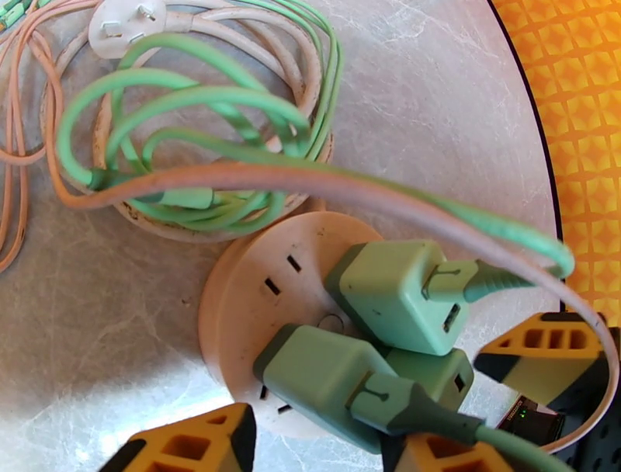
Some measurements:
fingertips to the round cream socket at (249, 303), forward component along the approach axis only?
The along-axis distance from the fingertips to the round cream socket at (249, 303) works out to 33 millimetres.
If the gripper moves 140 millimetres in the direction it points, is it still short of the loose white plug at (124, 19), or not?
No
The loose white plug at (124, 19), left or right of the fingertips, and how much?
The off-center distance of the loose white plug at (124, 19) from the gripper centerline is 82 millimetres to the left.
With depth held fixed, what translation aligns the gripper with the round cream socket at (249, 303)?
Relative to where the gripper currently aims, the round cream socket at (249, 303) lies 24 millimetres to the left and 16 millimetres up.
